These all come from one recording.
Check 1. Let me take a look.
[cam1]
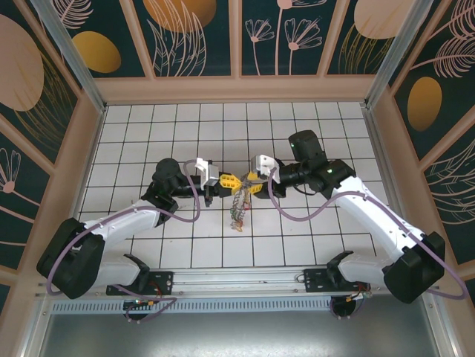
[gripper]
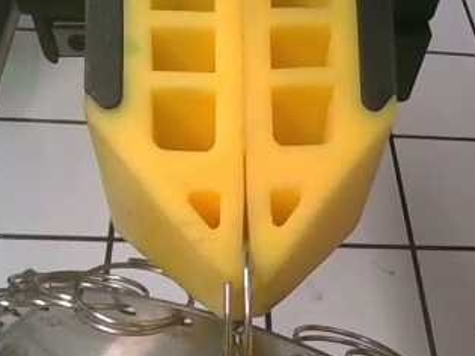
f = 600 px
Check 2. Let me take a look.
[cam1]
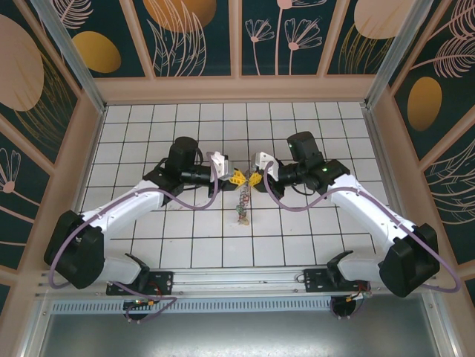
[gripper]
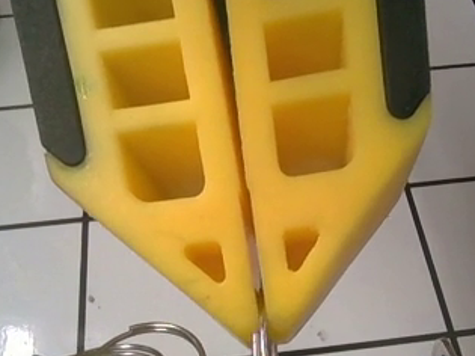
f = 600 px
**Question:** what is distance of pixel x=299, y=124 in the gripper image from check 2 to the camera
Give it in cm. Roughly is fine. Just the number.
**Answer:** 8

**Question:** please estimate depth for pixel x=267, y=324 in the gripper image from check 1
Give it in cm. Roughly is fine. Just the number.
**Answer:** 35

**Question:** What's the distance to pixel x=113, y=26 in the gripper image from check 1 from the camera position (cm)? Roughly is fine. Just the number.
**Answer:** 10

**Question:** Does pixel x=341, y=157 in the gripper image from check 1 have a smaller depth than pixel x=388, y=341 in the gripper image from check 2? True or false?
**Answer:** true

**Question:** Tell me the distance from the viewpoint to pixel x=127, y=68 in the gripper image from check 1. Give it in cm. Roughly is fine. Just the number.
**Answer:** 10

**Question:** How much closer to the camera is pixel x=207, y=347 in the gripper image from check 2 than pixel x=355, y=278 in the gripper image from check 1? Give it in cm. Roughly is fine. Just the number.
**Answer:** 6

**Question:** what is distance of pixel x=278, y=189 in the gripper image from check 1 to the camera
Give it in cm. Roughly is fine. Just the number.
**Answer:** 9

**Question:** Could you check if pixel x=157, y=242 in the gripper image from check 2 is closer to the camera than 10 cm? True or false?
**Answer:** true

